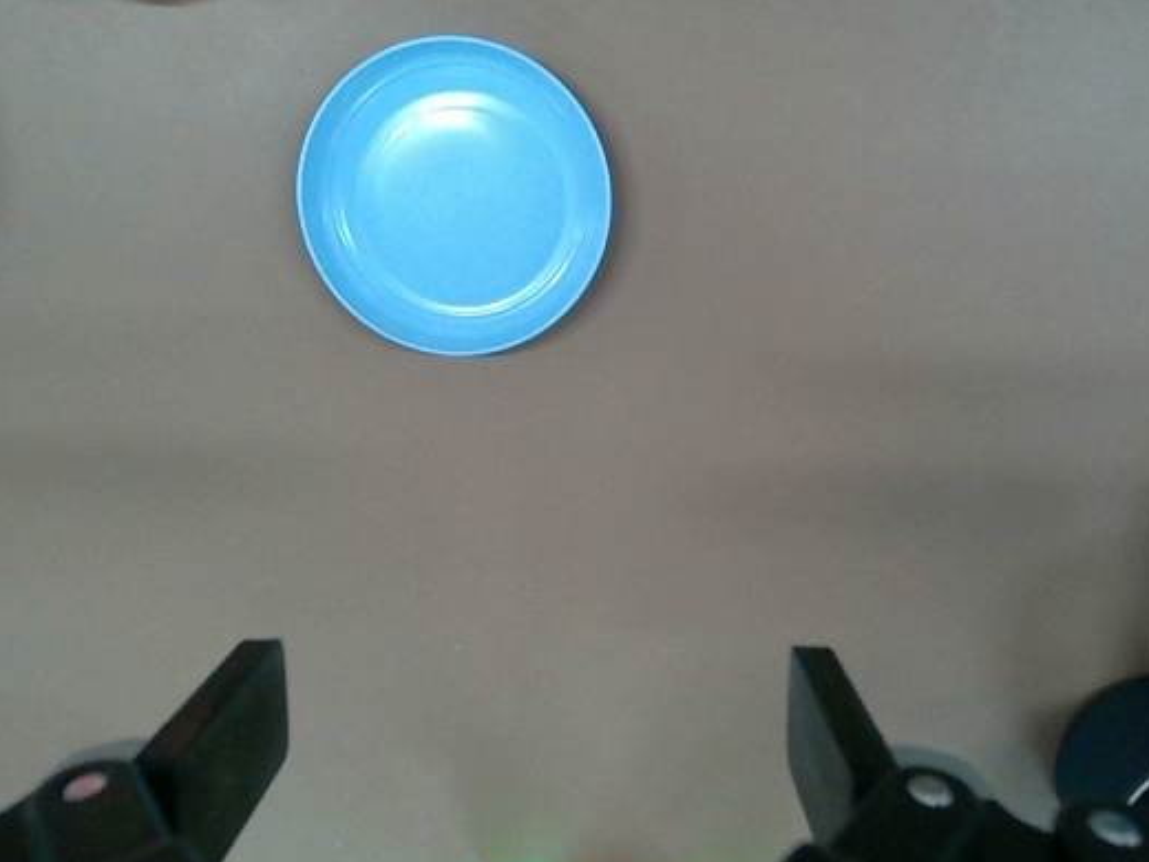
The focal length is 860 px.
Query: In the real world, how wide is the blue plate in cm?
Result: 19.8 cm.
